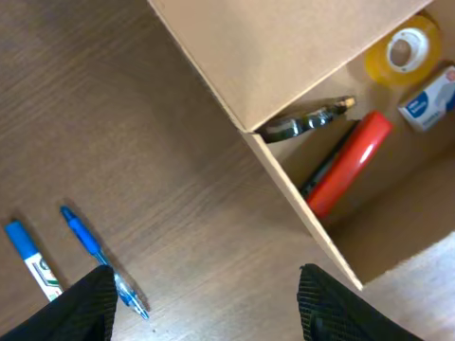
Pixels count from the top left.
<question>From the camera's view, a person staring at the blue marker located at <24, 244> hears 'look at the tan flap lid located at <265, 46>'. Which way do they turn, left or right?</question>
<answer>Right.</answer>
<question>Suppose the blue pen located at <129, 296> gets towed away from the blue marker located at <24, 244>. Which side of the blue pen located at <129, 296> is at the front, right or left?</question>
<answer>Right.</answer>
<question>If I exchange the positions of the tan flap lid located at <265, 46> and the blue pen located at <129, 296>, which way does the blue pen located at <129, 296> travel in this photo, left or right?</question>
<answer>Right.</answer>
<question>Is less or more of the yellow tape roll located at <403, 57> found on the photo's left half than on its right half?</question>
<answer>Less.</answer>
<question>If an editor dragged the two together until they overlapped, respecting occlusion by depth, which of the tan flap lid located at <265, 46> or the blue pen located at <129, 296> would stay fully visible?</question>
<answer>The tan flap lid.</answer>
